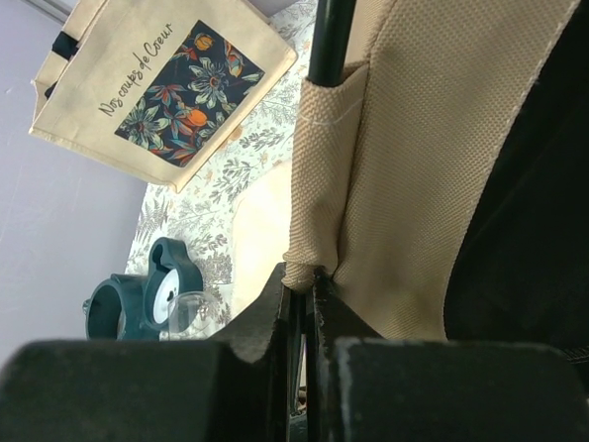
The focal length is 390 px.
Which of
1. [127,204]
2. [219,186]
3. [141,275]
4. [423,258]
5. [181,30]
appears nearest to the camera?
[423,258]

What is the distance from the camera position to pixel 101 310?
0.704m

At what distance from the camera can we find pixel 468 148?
126 mm

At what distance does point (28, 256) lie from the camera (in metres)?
0.716

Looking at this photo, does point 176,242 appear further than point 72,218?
No

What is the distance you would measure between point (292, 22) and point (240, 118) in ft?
0.619

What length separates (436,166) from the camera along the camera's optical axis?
130 millimetres

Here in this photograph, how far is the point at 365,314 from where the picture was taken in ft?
0.536

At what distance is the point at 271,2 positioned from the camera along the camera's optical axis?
691mm

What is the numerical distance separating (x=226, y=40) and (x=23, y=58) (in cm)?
42.9

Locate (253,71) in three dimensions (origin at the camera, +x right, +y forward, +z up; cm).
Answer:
(-6.5, 62.7, 24.0)

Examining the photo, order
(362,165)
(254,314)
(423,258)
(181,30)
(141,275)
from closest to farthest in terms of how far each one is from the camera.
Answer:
1. (254,314)
2. (362,165)
3. (423,258)
4. (181,30)
5. (141,275)

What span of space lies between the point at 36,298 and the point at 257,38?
61.3 centimetres

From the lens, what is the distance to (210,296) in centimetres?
58.3

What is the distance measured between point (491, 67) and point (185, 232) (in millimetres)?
639

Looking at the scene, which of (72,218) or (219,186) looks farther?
(72,218)

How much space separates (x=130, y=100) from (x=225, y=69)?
0.503 feet

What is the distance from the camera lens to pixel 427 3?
0.313ft

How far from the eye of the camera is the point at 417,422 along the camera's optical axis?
2.9 cm

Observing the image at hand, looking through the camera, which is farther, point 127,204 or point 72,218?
point 127,204

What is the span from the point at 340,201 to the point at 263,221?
10.39 inches

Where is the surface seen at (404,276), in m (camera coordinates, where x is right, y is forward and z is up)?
(0.046, 0.162, -0.024)

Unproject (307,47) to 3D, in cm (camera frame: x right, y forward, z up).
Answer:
(2.1, 61.8, 27.7)
